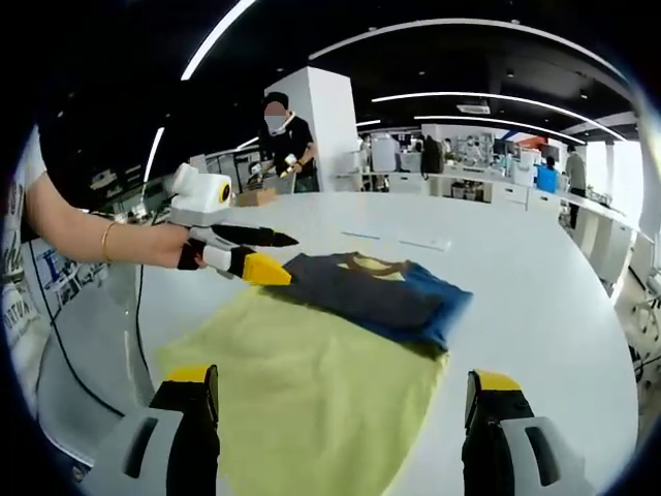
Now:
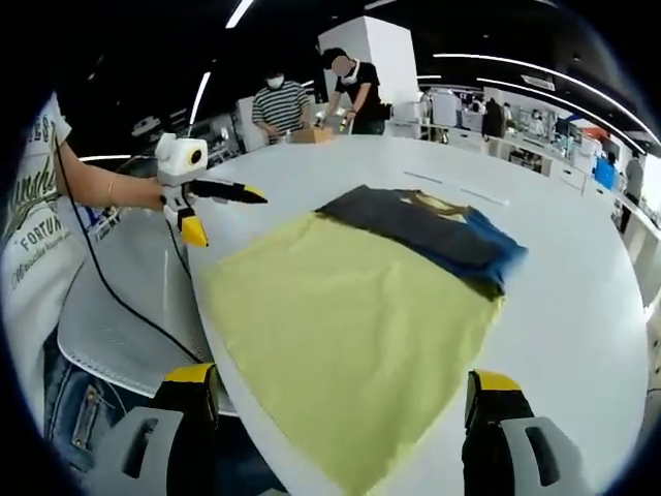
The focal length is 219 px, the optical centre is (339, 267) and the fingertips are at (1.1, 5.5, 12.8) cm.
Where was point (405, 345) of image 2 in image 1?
[347, 423]
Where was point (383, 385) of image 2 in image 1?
[331, 467]
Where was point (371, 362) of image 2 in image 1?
[316, 442]
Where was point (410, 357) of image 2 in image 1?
[355, 432]
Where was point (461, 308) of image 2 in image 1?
[402, 374]
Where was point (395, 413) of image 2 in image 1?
[347, 487]
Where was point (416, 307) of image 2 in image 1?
[356, 382]
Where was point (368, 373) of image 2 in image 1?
[315, 454]
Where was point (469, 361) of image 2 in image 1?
[415, 427]
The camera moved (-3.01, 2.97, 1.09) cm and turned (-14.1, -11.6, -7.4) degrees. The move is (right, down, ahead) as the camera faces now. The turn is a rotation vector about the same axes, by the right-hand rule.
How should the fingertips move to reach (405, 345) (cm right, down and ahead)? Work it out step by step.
Same point in image 1: (347, 423)
Lens distortion: too large to triangulate
Depth by eye ≈ 17.8 cm
Right of the camera ≈ 5.8 cm
Down from the camera ≈ 6.8 cm
From the fingertips = (right, down, depth) − fingertips = (5.8, 6.8, 17.8) − (1.1, 5.5, 12.8) = (4.7, 1.3, 5.0) cm
If I closed now, would that point be between the fingertips? no
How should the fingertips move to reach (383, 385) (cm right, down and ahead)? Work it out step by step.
Same point in image 1: (331, 467)
Lens distortion: too large to triangulate
Depth by eye ≈ 15.4 cm
Right of the camera ≈ 3.5 cm
Down from the camera ≈ 9.4 cm
From the fingertips = (right, down, depth) − fingertips = (3.5, 9.4, 15.4) − (1.1, 5.5, 12.8) = (2.4, 3.9, 2.6) cm
If I closed now, would that point be between the fingertips? no
